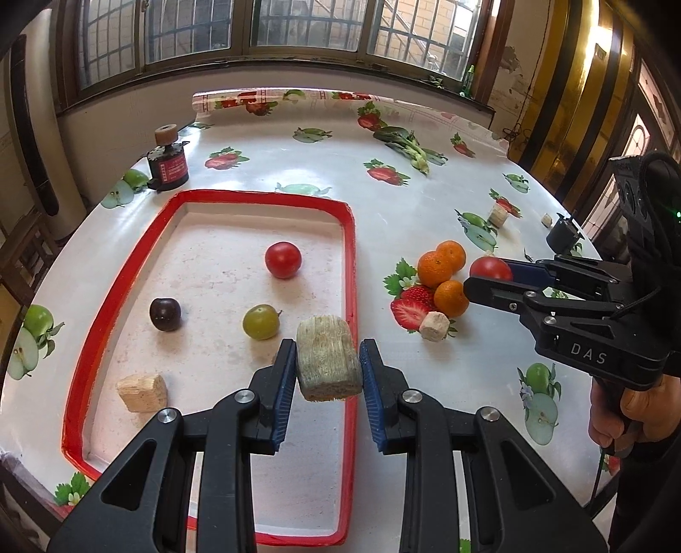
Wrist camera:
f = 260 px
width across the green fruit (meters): 0.027
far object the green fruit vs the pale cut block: green fruit
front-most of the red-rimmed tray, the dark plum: dark plum
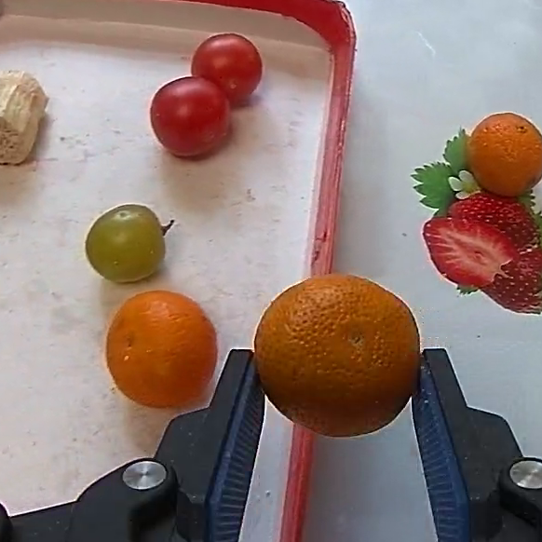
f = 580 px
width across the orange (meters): 0.033
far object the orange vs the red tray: red tray
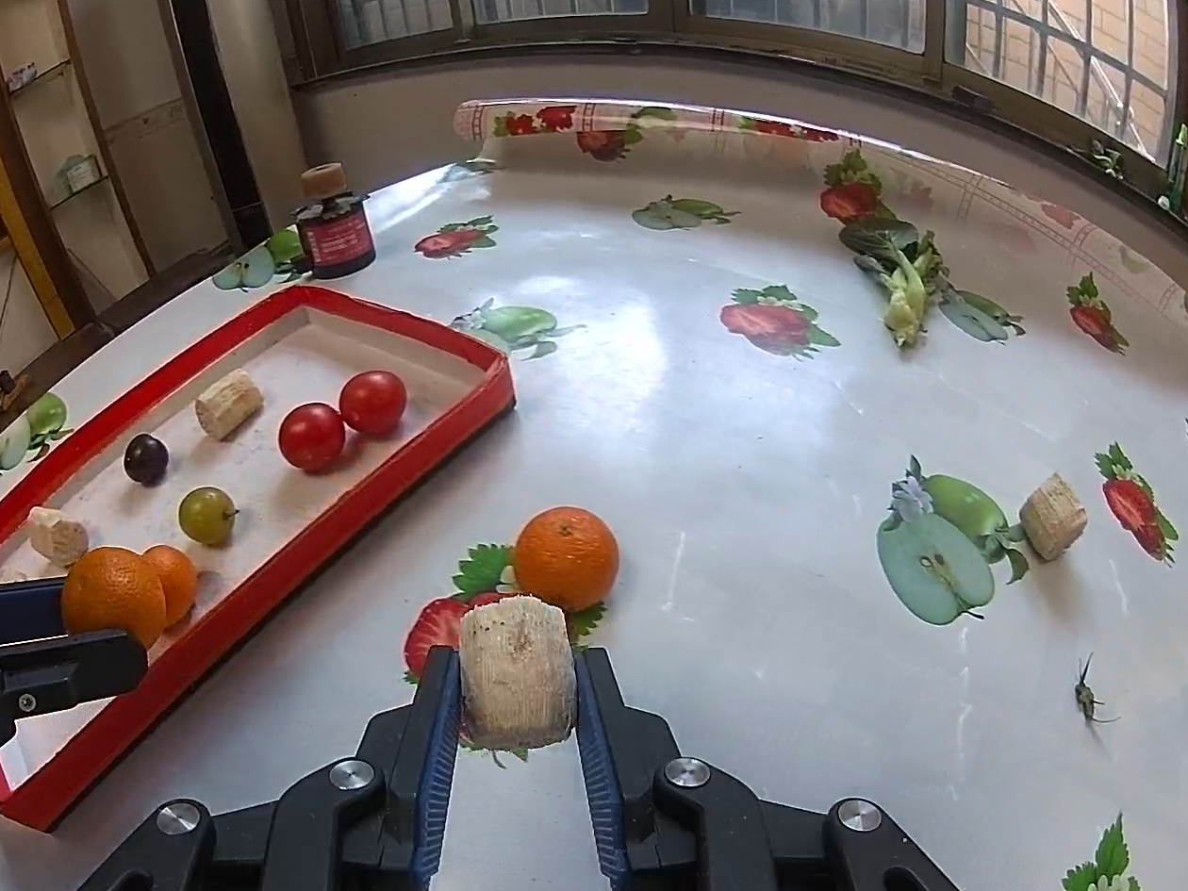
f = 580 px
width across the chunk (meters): 0.022
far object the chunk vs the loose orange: loose orange
